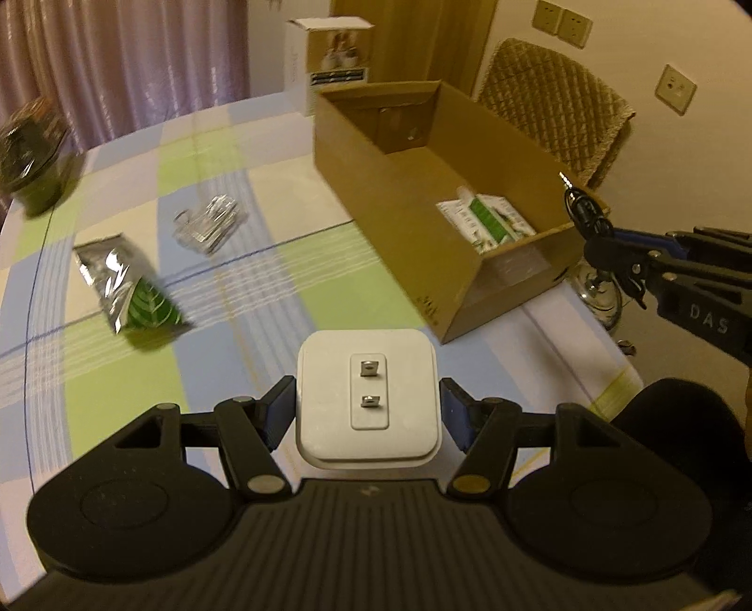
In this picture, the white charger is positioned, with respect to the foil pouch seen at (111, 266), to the right.
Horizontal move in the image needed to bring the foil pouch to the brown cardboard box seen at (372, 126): right.
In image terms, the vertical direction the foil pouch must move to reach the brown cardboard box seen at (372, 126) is up.
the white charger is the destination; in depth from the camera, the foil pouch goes closer
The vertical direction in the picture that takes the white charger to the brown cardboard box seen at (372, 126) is up.
